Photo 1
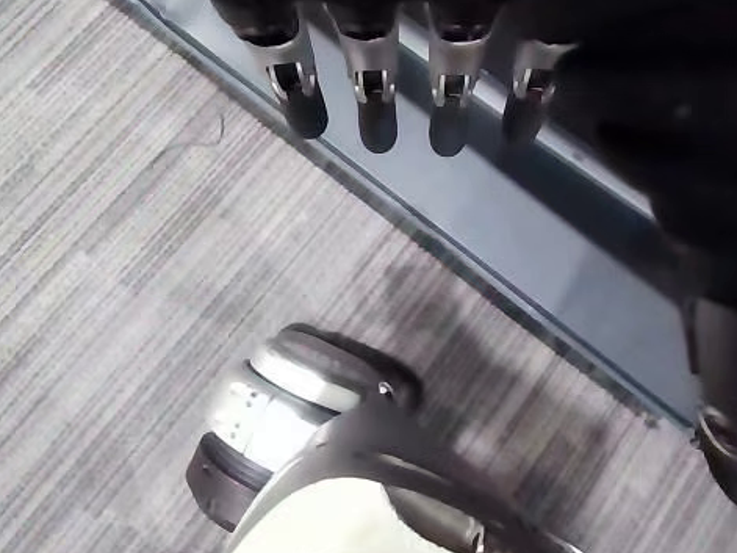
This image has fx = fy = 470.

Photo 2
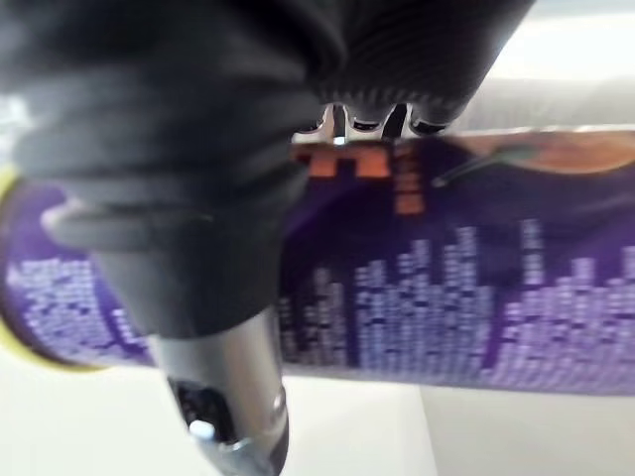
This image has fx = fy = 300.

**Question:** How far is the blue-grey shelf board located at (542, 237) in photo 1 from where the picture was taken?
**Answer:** 445 millimeters

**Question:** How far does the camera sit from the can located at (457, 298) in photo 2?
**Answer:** 72 millimeters

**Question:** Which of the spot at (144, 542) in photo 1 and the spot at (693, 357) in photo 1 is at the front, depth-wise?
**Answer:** The spot at (693, 357) in photo 1

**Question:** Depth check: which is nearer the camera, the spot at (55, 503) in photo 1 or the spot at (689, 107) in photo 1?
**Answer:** The spot at (689, 107) in photo 1

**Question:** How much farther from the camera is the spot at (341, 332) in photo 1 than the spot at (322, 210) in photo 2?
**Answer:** 507 millimeters

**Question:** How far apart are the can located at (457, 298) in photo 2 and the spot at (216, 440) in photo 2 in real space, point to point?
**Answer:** 68 millimeters

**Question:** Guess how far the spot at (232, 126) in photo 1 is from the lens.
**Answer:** 618 millimeters

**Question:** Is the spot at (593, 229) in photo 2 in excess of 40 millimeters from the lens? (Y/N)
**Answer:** Y

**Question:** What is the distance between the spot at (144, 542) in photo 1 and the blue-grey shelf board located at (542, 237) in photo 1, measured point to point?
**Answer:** 542 millimeters

